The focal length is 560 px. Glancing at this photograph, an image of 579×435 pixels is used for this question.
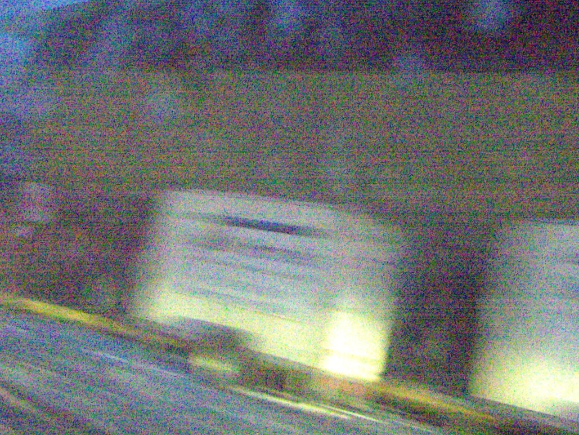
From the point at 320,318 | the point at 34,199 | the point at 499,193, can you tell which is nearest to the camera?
the point at 320,318

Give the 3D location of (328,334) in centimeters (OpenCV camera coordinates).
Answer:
(45, 126, 615)

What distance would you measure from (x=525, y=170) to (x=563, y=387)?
3214 mm

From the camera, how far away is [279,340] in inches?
254

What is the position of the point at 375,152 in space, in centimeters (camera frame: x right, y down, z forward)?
(129, -94, 845)

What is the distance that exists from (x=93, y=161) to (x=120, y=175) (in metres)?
0.83

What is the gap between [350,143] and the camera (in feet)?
28.3

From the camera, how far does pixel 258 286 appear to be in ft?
22.1

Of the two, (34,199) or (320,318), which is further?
(34,199)

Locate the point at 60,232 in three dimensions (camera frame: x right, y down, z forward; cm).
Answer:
(-470, 32, 1163)

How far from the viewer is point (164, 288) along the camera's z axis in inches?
297

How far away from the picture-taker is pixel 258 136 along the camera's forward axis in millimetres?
9443

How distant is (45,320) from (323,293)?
23.4 ft

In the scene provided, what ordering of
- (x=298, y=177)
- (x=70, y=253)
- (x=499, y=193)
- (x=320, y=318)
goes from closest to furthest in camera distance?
(x=320, y=318)
(x=499, y=193)
(x=298, y=177)
(x=70, y=253)

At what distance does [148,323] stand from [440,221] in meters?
4.27

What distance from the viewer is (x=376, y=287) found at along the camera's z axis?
21.5ft

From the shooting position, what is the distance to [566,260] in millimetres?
5195

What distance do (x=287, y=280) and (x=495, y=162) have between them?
3300 millimetres

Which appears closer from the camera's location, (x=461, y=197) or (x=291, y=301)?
(x=291, y=301)

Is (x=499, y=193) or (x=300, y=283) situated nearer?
(x=300, y=283)

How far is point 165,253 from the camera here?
7.63m

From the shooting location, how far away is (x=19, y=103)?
490 inches

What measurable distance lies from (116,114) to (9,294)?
451cm
